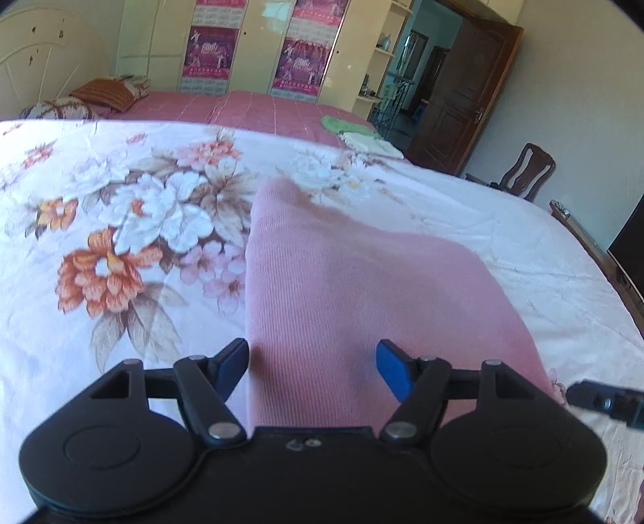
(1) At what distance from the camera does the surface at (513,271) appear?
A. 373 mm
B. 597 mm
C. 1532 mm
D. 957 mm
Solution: A
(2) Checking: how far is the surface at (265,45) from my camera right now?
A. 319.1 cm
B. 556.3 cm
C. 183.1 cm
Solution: C
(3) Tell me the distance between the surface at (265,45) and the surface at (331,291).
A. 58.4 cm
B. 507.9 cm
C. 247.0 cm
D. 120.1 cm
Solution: C
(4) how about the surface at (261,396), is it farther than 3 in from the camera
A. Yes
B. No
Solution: A
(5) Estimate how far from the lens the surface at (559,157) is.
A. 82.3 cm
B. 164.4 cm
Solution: B
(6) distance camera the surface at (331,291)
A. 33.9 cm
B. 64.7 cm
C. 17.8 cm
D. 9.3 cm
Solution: C
